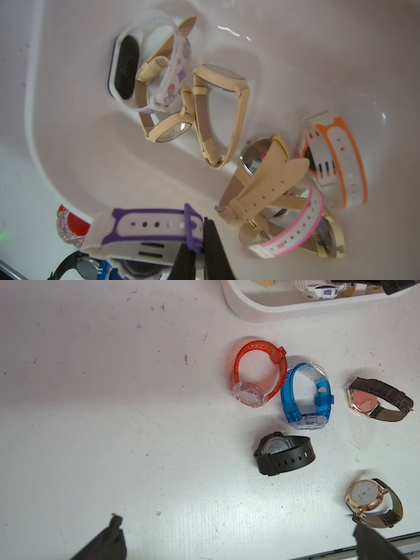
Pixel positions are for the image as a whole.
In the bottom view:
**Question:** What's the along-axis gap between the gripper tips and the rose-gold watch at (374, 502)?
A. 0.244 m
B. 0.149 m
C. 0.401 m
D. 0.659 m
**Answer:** B. 0.149 m

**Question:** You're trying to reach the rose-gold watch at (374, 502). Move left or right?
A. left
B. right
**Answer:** B. right

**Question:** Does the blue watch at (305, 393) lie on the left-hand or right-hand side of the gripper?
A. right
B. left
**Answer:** A. right

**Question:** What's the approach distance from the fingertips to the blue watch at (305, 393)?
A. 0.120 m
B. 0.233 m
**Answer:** B. 0.233 m

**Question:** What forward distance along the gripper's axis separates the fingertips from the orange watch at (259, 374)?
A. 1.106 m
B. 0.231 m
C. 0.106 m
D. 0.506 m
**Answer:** B. 0.231 m

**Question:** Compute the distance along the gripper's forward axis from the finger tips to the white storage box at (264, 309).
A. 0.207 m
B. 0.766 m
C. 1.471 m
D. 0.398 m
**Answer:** A. 0.207 m

